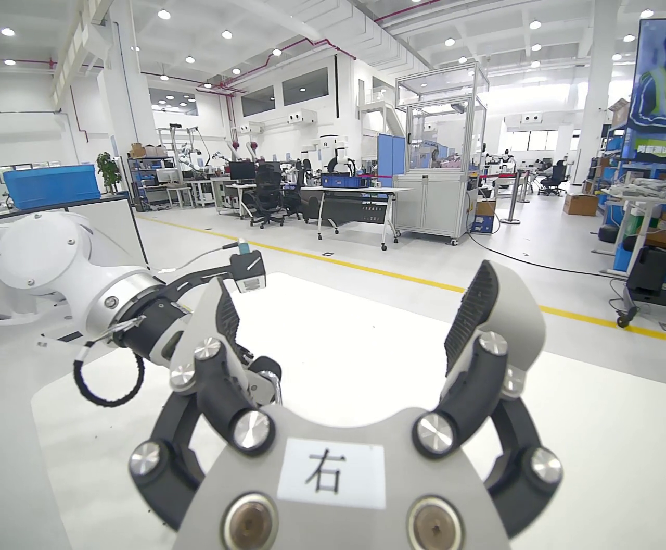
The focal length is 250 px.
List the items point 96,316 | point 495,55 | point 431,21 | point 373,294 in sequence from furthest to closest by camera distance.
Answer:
point 495,55 → point 431,21 → point 373,294 → point 96,316

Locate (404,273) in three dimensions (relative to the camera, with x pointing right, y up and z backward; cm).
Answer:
(68.8, -18.0, -251.5)

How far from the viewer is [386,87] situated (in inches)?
264.68

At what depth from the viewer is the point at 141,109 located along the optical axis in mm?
4793

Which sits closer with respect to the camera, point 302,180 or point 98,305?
point 98,305

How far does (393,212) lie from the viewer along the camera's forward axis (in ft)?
11.95

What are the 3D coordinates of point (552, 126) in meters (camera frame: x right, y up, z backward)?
(5.049, 2.990, -5.579)

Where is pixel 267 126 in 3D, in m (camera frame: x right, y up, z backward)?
(-1.960, 3.591, -6.907)

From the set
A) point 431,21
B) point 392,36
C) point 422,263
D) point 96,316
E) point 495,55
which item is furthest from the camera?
point 495,55

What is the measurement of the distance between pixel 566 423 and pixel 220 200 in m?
6.50

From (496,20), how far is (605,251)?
500.9 centimetres

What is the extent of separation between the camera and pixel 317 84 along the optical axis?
6393 mm

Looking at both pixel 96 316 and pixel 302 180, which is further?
pixel 302 180

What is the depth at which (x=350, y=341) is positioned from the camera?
0.48 meters

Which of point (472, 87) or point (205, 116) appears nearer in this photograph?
point (472, 87)

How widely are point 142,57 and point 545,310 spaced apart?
8485mm

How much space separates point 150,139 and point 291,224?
3650mm

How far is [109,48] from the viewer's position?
3.90 meters

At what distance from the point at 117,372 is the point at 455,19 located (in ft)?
22.63

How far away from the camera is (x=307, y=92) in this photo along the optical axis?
6547mm

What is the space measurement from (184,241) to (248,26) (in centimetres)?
447.6

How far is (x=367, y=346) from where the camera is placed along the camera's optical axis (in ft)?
1.52

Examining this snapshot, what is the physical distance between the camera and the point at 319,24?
4318 millimetres
